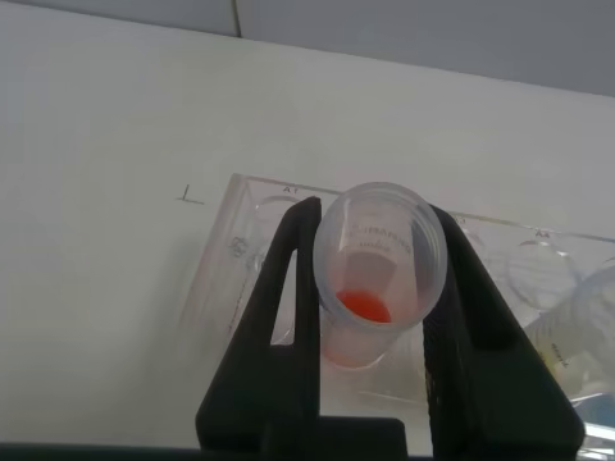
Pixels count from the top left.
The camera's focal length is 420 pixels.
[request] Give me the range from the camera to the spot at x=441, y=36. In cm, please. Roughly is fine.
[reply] around 30cm
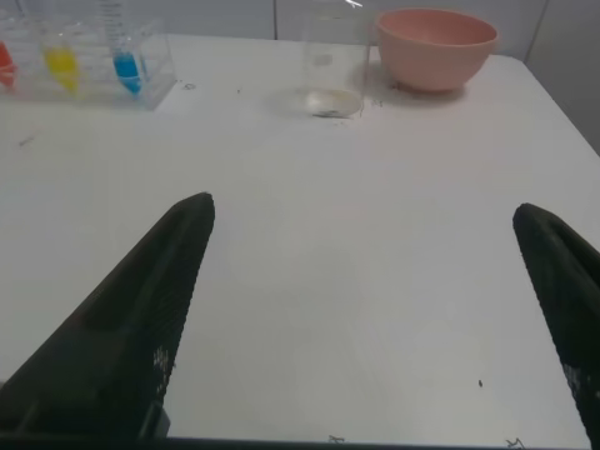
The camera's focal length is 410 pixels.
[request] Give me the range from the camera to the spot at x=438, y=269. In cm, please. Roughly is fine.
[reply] around 29cm
